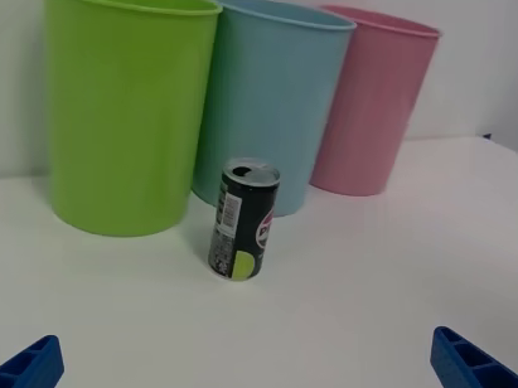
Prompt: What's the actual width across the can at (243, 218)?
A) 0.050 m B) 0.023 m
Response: A)

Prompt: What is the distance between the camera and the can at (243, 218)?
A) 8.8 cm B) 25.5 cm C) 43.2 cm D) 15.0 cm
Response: C)

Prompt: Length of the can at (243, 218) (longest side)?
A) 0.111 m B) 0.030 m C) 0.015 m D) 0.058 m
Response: A)

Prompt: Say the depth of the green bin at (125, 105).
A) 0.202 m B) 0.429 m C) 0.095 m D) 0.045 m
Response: B)

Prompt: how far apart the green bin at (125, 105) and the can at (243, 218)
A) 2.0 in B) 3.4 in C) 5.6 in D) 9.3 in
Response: C)

